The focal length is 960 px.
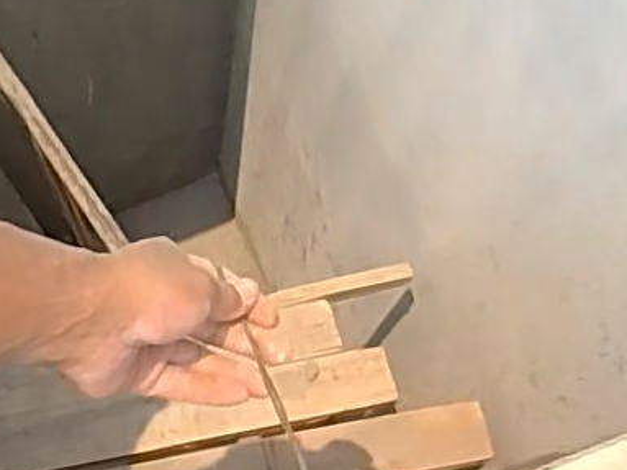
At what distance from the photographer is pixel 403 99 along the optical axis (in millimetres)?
1873

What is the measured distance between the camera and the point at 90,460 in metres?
1.690

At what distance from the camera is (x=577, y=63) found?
131.6 cm

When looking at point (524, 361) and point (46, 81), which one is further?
point (46, 81)

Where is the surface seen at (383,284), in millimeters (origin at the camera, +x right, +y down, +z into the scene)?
(128, 92, 1909)

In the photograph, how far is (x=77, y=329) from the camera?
1.458 feet

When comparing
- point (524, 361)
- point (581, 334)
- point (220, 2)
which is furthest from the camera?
point (220, 2)

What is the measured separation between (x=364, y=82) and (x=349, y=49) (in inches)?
2.87

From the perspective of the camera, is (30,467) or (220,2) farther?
(220,2)

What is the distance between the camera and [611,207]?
137.3 cm

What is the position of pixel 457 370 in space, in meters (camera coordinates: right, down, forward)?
(0.268, 0.260, 1.961)

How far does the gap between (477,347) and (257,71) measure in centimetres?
111.6

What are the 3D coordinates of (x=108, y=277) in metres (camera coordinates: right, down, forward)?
(-0.098, 0.021, 0.453)

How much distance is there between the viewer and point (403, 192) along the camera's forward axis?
202.0 cm

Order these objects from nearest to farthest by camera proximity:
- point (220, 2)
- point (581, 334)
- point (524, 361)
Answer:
point (581, 334)
point (524, 361)
point (220, 2)

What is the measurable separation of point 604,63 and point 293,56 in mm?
1329

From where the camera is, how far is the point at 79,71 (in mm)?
2590

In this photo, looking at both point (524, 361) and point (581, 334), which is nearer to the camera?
point (581, 334)

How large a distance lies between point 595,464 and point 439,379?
152.1 centimetres

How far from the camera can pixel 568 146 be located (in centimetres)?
143.0

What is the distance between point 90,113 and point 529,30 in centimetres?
173.0

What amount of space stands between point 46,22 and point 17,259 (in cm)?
205.2

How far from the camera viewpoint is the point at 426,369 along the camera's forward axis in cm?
207.6
